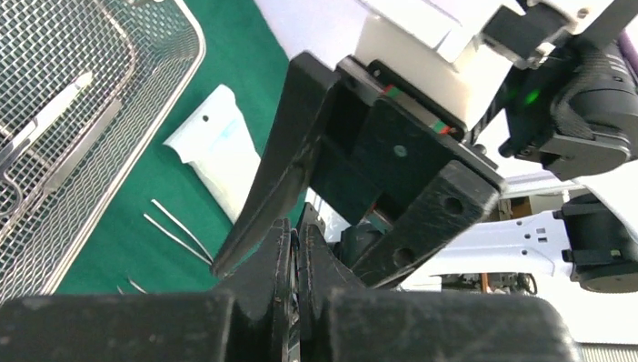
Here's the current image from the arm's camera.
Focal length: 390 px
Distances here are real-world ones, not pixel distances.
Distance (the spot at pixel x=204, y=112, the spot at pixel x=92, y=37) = 12 centimetres
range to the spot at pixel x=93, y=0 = 34 centimetres
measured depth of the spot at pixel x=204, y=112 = 42 centimetres
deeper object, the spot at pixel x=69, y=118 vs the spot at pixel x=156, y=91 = the spot at pixel x=156, y=91
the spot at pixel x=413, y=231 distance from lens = 16 centimetres
